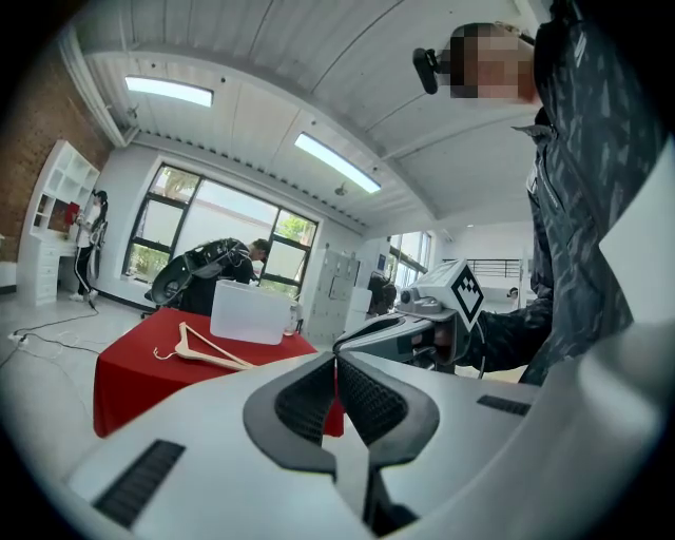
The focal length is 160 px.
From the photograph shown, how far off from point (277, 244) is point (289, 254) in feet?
1.135

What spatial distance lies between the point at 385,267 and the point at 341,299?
2.049 meters

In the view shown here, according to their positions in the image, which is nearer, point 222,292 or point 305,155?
point 222,292

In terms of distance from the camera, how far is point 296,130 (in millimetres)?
1611

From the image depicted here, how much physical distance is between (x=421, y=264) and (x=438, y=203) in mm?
3468

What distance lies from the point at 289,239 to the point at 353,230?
5.234 feet

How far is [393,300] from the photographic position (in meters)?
3.709

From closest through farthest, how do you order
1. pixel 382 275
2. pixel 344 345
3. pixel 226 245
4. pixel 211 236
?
1. pixel 344 345
2. pixel 226 245
3. pixel 211 236
4. pixel 382 275

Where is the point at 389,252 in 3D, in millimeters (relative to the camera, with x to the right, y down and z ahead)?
(1626, -564, 4807)

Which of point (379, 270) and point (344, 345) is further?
point (379, 270)

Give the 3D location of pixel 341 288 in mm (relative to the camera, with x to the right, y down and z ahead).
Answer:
(80, 371, 3300)

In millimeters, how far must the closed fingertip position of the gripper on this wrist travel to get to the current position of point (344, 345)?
51

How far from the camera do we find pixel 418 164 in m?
1.752

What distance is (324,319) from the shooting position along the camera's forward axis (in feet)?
10.184

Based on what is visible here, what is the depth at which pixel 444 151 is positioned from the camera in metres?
1.407

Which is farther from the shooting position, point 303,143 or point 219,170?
point 219,170

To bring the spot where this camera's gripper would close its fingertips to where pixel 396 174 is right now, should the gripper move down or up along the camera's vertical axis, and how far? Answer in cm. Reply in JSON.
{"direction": "up", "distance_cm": 130.0}

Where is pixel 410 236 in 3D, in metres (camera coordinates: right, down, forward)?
(2.553, -1.183, 5.204)

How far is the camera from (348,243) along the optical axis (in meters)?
3.921

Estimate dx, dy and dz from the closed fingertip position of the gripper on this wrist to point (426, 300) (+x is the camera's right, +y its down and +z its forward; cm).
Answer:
(10.2, -1.7, 7.0)

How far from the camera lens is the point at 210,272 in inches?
42.96

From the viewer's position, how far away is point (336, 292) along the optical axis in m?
3.249

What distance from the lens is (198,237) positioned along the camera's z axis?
2470 mm

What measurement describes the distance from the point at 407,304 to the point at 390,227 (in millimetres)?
3527

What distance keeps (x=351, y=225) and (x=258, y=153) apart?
8.237ft

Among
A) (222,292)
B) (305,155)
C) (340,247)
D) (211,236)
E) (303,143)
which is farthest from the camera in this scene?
(340,247)

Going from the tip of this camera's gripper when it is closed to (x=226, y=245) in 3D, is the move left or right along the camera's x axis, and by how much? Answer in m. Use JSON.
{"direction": "left", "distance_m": 0.909}
